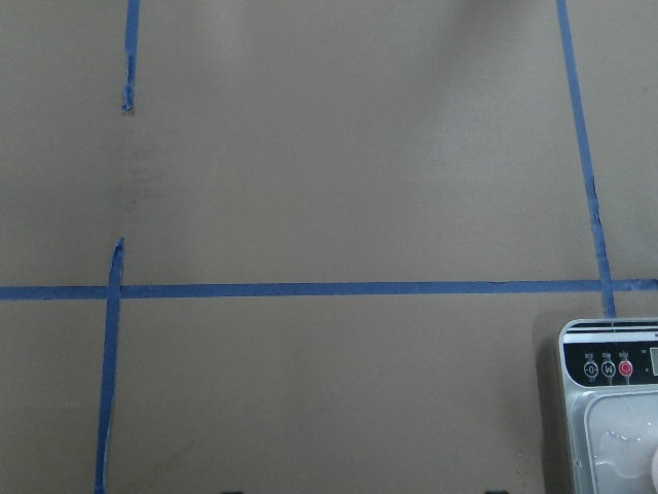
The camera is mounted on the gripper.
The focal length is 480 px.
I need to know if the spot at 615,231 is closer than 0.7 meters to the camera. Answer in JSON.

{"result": true}

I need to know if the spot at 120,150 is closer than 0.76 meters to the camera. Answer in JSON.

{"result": true}

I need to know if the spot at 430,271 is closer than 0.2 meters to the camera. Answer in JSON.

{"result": false}

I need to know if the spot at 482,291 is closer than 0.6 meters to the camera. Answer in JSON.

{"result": true}

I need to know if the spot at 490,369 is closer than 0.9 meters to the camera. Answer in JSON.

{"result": true}

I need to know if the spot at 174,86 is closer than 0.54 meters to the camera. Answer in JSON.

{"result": true}

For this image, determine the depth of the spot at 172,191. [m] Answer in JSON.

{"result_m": 0.380}

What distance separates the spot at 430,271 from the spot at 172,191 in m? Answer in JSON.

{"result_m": 0.217}

